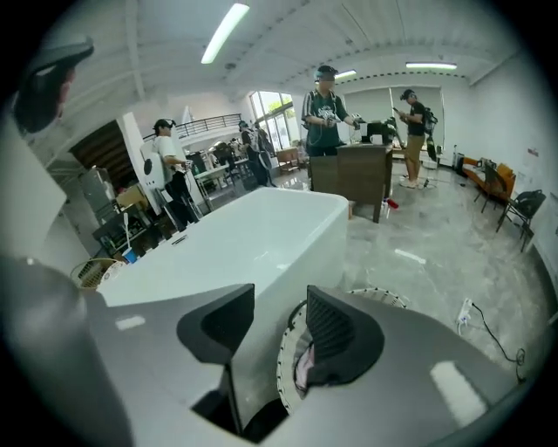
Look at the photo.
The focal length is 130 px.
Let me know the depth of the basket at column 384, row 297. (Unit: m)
~0.345 meters
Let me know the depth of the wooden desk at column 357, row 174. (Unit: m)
~1.135 meters
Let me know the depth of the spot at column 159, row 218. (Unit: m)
~2.063 meters
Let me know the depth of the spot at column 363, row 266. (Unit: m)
~0.897 meters
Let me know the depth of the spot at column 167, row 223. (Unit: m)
~2.127 meters
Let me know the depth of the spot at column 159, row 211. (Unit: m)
~2.161 meters
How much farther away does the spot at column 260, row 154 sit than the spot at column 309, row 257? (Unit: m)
~2.221 meters
